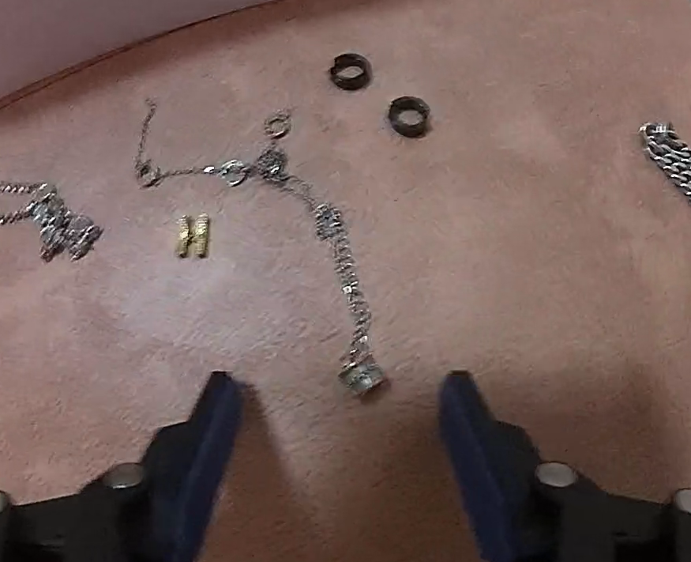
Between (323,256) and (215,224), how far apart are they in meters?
0.034

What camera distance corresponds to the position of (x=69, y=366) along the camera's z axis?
12.9cm

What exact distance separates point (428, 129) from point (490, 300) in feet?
0.187

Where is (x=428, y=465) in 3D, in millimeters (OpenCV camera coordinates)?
(22, 50, 124)

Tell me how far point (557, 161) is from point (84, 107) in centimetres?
16.6

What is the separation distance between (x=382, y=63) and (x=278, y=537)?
0.151m

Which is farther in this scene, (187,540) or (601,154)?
(601,154)

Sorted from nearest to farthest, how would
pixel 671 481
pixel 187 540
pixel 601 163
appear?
pixel 187 540, pixel 671 481, pixel 601 163

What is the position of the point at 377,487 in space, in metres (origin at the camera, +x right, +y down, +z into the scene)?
(0.009, 0.056, 0.122)

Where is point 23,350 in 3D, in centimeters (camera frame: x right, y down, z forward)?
(-10.3, 2.4, 13.0)

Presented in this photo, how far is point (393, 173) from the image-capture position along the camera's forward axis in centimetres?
14.3

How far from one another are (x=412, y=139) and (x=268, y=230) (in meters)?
0.053

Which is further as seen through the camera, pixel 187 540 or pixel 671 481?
pixel 671 481

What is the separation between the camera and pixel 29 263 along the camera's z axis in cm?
13.7

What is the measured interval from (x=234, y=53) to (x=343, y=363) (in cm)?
11.1

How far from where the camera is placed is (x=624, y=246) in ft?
0.452

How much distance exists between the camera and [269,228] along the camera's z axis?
139mm

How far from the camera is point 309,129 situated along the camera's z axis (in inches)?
5.77

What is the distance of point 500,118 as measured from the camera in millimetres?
148

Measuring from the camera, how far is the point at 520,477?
0.080m

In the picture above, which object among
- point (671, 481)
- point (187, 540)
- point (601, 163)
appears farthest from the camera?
point (601, 163)

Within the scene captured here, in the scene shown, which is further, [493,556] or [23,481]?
[23,481]

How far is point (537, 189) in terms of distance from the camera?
142 mm
